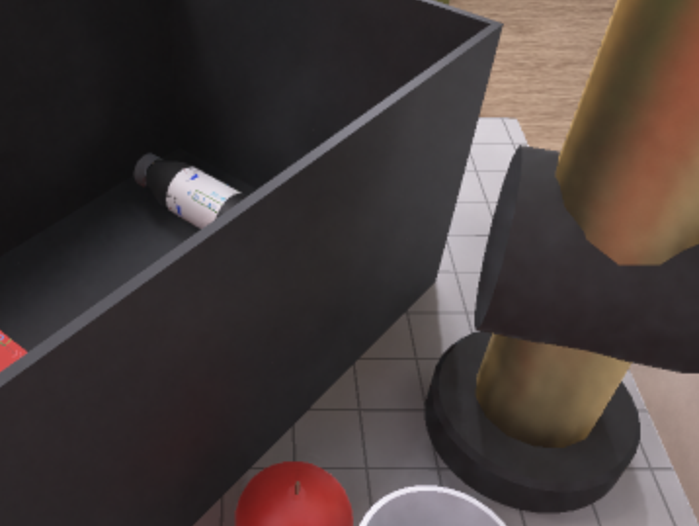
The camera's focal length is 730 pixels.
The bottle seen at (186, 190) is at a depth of 62.0 centimeters.
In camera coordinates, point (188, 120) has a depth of 70.2 centimeters.
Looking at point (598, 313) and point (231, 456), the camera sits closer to point (598, 313).
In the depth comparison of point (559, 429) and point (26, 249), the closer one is point (559, 429).
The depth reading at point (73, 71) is 57.9 centimeters.
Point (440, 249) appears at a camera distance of 59.6 centimeters.
